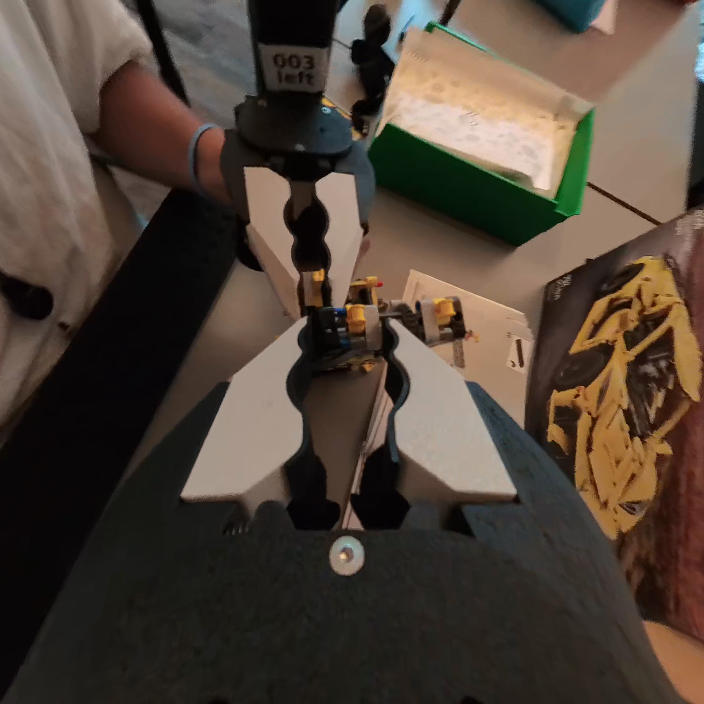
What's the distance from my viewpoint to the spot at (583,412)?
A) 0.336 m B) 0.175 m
A)
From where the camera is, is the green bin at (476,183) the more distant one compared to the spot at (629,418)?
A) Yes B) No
A)
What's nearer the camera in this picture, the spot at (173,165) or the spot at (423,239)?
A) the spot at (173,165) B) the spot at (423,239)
A)
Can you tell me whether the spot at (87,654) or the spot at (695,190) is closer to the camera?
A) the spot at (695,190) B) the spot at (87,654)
B)
